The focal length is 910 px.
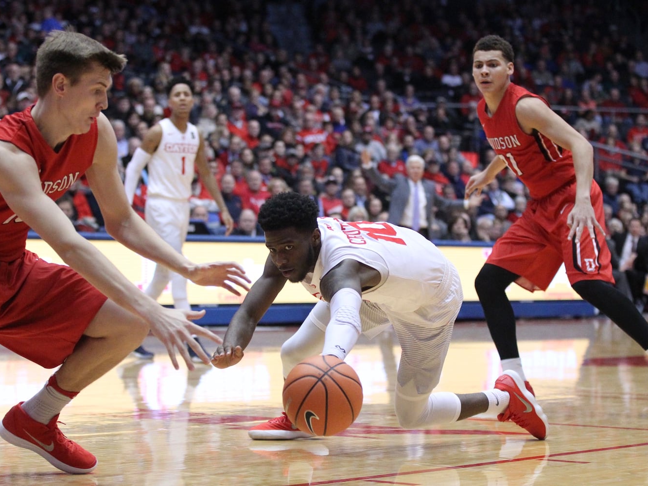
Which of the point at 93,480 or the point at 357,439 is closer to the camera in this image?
the point at 93,480

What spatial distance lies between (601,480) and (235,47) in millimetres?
15049

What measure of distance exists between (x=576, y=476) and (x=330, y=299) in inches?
43.4

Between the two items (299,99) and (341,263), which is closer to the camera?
(341,263)

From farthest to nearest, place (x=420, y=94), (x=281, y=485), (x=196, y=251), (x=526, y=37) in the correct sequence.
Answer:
(x=526, y=37)
(x=420, y=94)
(x=196, y=251)
(x=281, y=485)

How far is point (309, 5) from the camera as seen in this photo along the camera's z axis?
69.0ft

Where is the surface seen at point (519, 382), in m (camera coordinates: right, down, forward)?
(0.97, 0.69, 4.51)

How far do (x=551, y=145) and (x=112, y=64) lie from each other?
9.13ft

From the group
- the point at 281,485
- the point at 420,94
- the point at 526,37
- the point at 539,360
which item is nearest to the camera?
the point at 281,485

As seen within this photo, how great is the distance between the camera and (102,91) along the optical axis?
3.40 m

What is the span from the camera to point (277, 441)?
13.9 ft

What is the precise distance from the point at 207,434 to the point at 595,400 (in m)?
2.60

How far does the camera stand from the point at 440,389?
5982 millimetres

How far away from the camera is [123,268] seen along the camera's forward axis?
9.92 metres

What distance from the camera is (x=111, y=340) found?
143 inches

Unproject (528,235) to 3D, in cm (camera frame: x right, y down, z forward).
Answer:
(118, -4, 526)

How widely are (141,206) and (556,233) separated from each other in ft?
23.6

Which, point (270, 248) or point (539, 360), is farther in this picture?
point (539, 360)

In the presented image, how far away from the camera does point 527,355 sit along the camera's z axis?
8.52 meters

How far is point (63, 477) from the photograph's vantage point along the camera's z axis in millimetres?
3458

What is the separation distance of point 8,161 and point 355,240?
1.39 m

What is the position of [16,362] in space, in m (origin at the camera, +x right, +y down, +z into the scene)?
(-2.62, 1.02, 7.70)

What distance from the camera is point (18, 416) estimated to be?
11.9 feet
